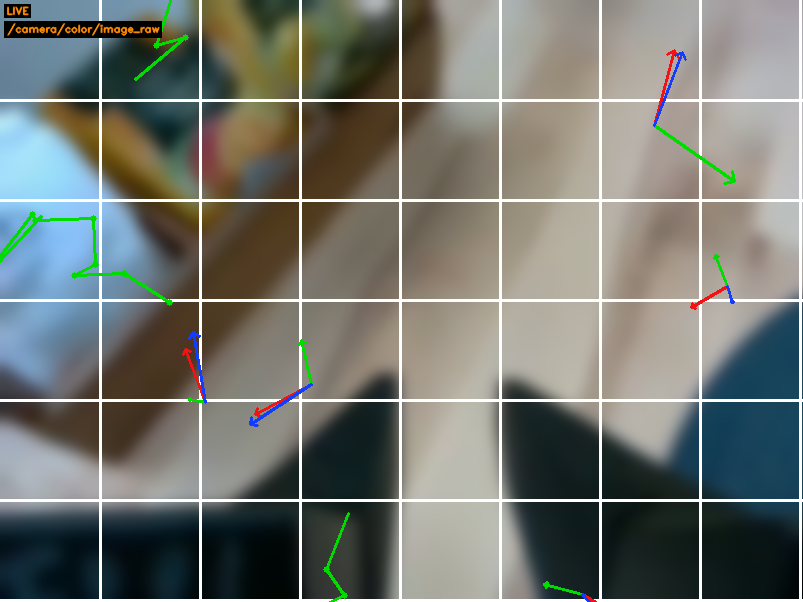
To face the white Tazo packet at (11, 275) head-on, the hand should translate 14.0 cm to the left and 0.5 cm up.
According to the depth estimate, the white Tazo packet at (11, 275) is 17.5 cm from the camera.
